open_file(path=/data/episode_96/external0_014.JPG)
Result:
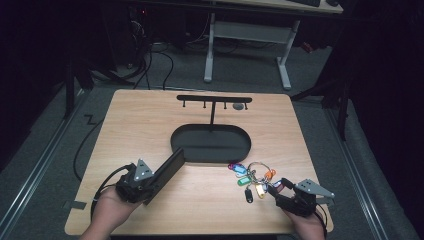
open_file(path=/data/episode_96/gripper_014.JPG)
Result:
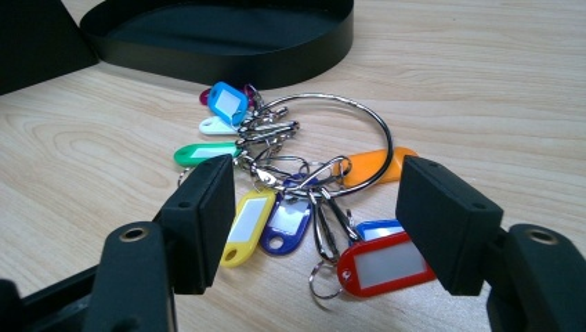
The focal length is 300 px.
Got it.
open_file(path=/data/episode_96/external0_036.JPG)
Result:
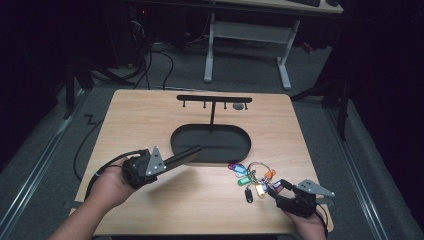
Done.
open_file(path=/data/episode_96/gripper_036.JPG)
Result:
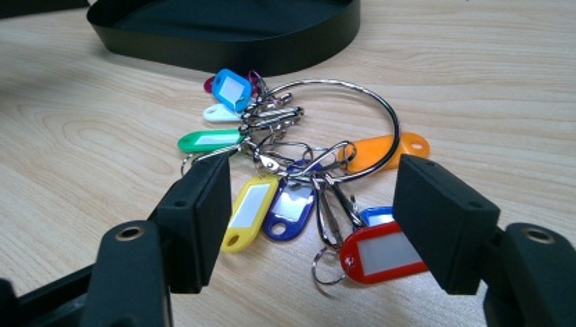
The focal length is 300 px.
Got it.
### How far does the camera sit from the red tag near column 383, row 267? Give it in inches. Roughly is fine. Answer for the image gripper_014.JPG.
Close to 5 inches.

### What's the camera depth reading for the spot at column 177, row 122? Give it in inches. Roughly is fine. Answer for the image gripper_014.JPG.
9 inches from the camera.

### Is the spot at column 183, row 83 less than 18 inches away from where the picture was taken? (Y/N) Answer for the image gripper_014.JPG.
Y.

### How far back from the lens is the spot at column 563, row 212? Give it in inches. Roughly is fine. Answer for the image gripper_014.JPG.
The depth is 5 inches.

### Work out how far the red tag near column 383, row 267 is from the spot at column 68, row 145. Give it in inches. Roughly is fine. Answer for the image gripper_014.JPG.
Estimated: 9 inches.

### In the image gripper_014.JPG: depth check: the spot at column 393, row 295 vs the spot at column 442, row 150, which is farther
It's the spot at column 442, row 150.

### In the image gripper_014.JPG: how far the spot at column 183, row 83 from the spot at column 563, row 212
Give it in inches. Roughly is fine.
10 inches or so.

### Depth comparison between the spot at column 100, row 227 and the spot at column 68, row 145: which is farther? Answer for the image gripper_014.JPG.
That would be the spot at column 68, row 145.

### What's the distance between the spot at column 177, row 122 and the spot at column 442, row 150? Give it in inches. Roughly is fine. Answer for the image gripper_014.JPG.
Looks like 7 inches.

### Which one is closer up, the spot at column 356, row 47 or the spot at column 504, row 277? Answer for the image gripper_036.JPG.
The nearer one is the spot at column 504, row 277.

